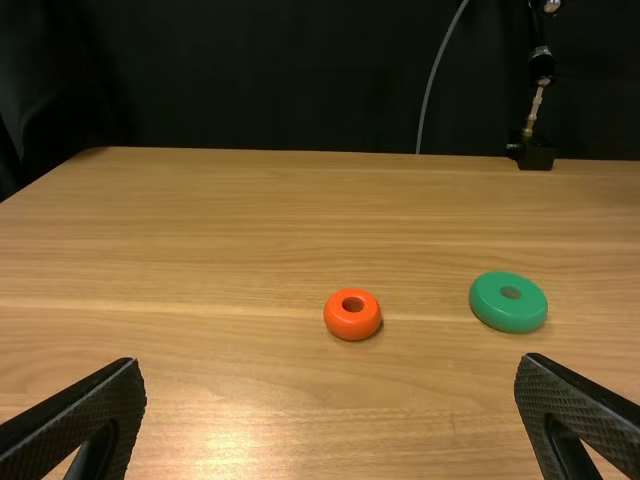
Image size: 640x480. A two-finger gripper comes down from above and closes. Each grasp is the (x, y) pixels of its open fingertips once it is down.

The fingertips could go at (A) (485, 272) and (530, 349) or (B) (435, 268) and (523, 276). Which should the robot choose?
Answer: A

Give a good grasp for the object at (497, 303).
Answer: [[455, 289], [558, 326]]

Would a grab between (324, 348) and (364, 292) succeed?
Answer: Yes

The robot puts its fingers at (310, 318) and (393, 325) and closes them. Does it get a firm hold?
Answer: Yes

